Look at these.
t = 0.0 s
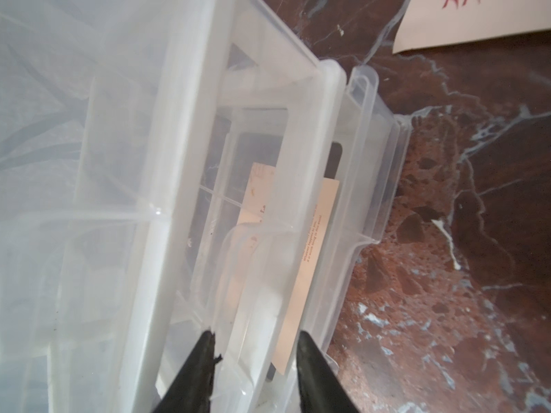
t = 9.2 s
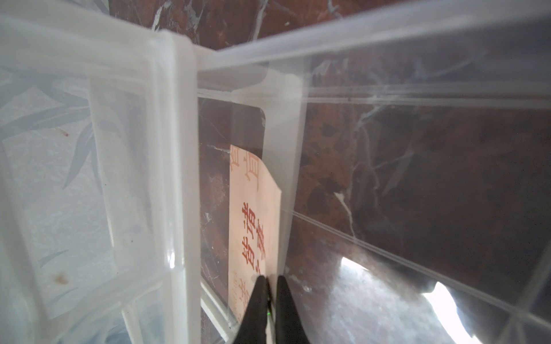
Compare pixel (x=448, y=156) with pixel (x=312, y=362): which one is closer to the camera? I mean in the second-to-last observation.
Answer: pixel (x=312, y=362)
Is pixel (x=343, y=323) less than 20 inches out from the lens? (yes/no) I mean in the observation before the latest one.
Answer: yes
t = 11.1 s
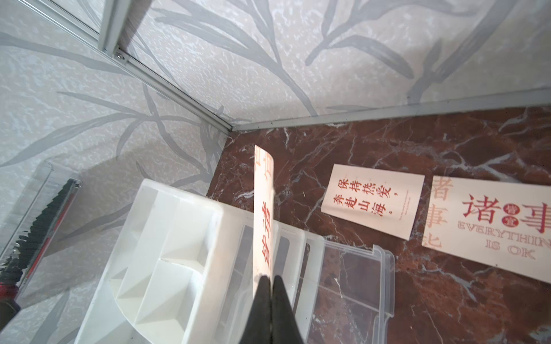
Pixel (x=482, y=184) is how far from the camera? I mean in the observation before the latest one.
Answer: 2.7 inches
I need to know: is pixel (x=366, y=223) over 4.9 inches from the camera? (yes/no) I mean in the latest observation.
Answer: yes
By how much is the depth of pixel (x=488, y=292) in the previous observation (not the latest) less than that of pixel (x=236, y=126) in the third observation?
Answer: 25.7 inches
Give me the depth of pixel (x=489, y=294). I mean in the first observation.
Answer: 5.0 inches
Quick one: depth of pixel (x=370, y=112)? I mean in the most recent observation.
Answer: 15.1 inches
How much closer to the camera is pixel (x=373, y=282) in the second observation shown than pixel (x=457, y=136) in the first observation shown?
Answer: 1.7 inches
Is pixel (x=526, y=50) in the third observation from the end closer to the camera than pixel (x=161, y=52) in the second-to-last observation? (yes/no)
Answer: no
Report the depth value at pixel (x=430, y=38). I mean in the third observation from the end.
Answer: 6.0 inches
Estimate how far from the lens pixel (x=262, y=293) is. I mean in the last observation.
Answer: 3.1 inches
